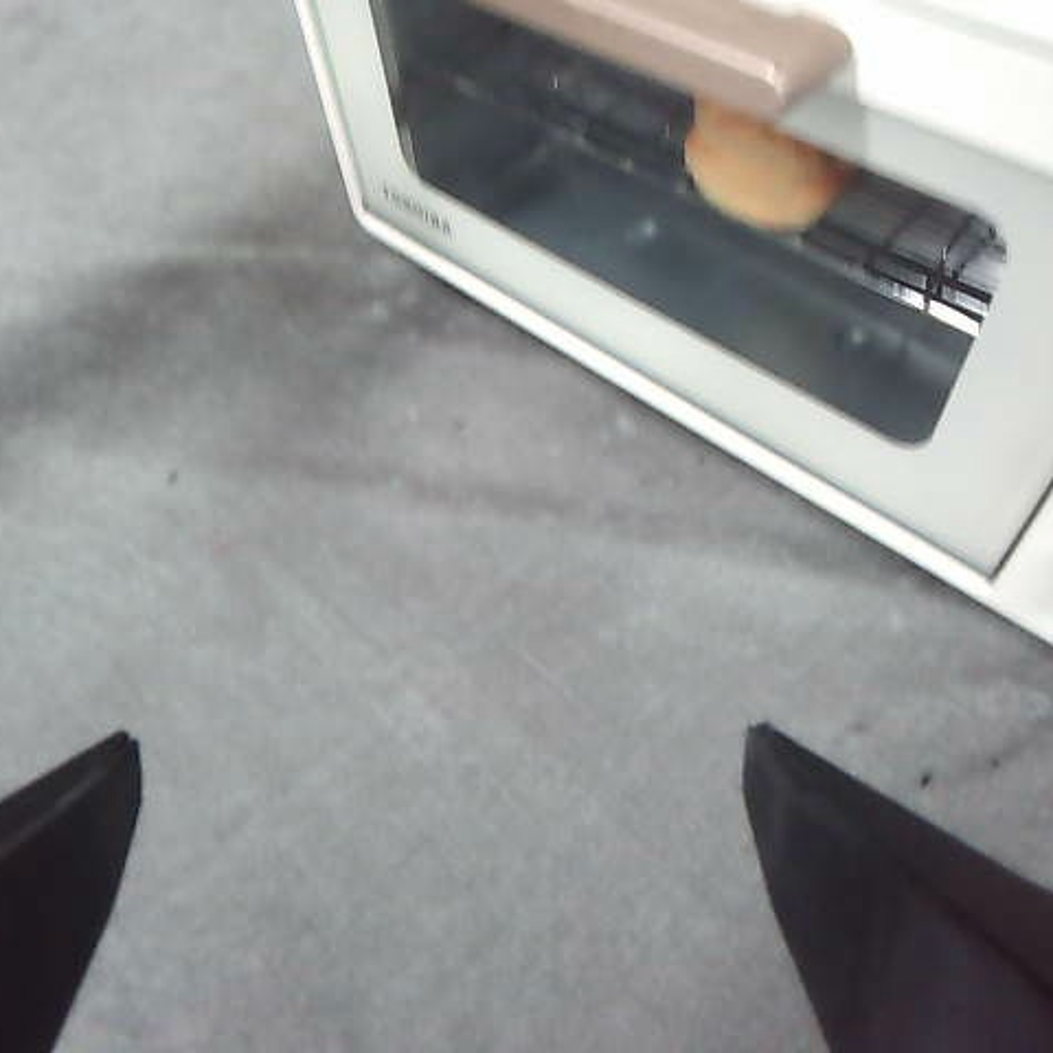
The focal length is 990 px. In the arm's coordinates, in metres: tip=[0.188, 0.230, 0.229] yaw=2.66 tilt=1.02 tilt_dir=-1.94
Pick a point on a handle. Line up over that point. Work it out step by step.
Handle: pixel (746, 55)
Spot straight below the gripper: (570, 1050)
Error right in the picture: about 0.064 m
Error up in the picture: about 0.159 m
Picture right, in the arm's axes = (cos(yaw), sin(yaw)) = (cos(2.66), sin(2.66)) = (-0.886, 0.463)
Picture up, in the arm's axes = (-sin(yaw), cos(yaw)) = (-0.463, -0.886)
Move = error right * picture right + error up * picture up = 0.064 * (-0.886, 0.463) + 0.159 * (-0.463, -0.886) = (-0.130, -0.111) m
Goal = tip + move = (0.188, 0.230) + (-0.130, -0.111) = (0.058, 0.119) m
Length of the move = sqrt((-0.130)^2 + (-0.111)^2) = 0.171 m
Already lined up (within 0.02 m)? 0.171 >= 0.02, so no
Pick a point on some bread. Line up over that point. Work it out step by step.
Bread: pixel (771, 180)
Spot straight below the gripper: (570, 1050)
Error right in the picture: about 0.084 m
Error up in the picture: about 0.206 m
Picture right, in the arm's axes = (cos(yaw), sin(yaw)) = (cos(2.66), sin(2.66)) = (-0.886, 0.463)
Picture up, in the arm's axes = (-sin(yaw), cos(yaw)) = (-0.463, -0.886)
Move = error right * picture right + error up * picture up = 0.084 * (-0.886, 0.463) + 0.206 * (-0.463, -0.886) = (-0.170, -0.144) m
Goal = tip + move = (0.188, 0.230) + (-0.170, -0.144) = (0.018, 0.086) m
Length of the move = sqrt((-0.170)^2 + (-0.144)^2) = 0.223 m
Already lined up (within 0.02 m)? 0.223 >= 0.02, so no
